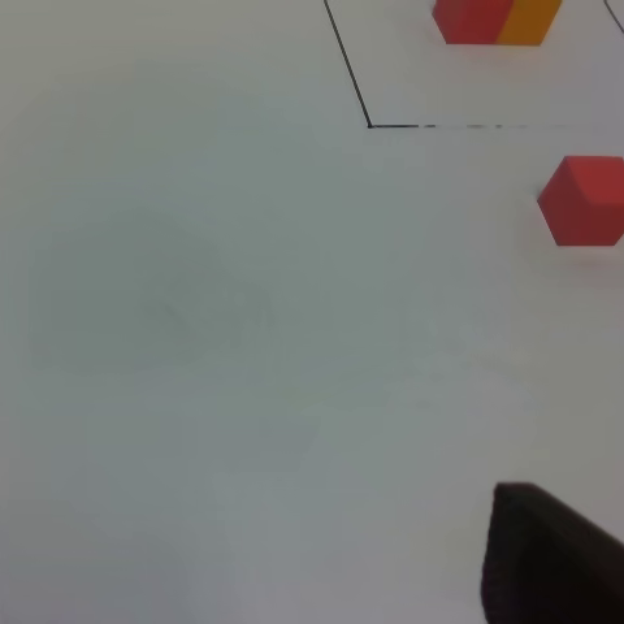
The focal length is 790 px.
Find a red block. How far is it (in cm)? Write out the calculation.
Position in the image: (588, 200)
Opposite edges: (585, 156), (585, 246)
Size in pixels = 246 − 156 = 90 px
Actual size ≈ 5.5 cm
Depth = focal length × actual size ÷ size in pixels = 790 × 5.5 ÷ 90 = 48.3 cm
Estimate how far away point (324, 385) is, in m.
0.42
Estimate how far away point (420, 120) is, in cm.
55.6
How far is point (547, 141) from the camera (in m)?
0.55
